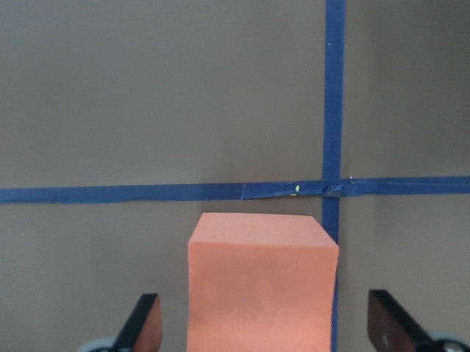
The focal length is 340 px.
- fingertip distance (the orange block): 30 millimetres
